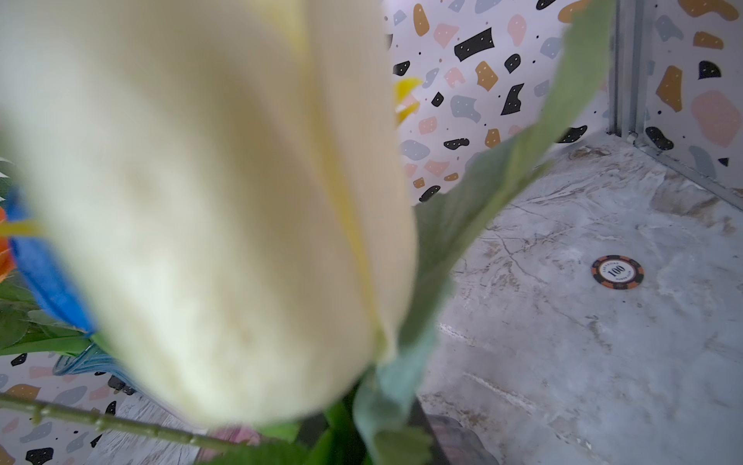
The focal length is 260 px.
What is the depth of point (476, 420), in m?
0.253
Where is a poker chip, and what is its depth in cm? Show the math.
Location: (617, 272)
Endpoints: (617, 255), (617, 289)
Size in pixels = 289 - 255 = 34 px
True size ≈ 3.7 cm
Depth = focal length · true size / size in pixels = 260 · 3.7 / 34 = 28.3 cm
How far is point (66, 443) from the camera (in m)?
0.584
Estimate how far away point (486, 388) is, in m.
0.266
